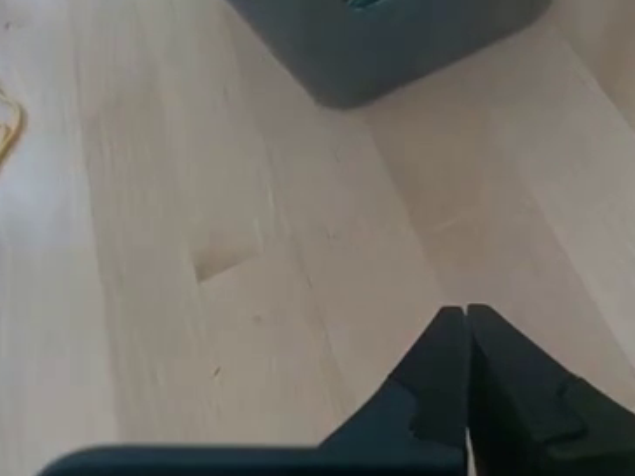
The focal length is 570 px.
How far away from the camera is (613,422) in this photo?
0.197 ft

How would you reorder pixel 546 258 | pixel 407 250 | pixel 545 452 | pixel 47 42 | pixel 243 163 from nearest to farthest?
pixel 545 452 → pixel 546 258 → pixel 407 250 → pixel 243 163 → pixel 47 42

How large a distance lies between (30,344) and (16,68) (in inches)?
7.40

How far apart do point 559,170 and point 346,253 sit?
0.090m

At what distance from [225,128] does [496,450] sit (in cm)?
23.5

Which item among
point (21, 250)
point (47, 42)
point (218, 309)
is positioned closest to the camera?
point (218, 309)

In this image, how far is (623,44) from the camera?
0.220m

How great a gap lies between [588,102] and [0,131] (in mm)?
318

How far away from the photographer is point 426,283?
0.211 metres

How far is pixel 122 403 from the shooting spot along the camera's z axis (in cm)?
24.1

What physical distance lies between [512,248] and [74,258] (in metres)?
0.204

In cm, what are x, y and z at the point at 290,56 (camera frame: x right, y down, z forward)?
(-0.9, -6.9, 22.1)

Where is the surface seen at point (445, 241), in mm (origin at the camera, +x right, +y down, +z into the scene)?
(50, 1, 215)

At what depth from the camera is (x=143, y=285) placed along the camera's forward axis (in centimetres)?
26.3

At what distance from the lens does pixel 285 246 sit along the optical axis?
0.243 meters

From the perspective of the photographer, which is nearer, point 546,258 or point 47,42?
point 546,258

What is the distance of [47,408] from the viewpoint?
25.5cm

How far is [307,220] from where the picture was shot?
24.4 cm

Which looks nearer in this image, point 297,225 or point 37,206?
point 297,225

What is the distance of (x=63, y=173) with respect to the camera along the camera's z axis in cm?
31.6

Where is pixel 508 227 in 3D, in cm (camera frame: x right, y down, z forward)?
(7.3, -0.4, 20.7)

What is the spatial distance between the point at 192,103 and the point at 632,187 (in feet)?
0.700

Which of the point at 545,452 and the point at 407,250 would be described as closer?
the point at 545,452
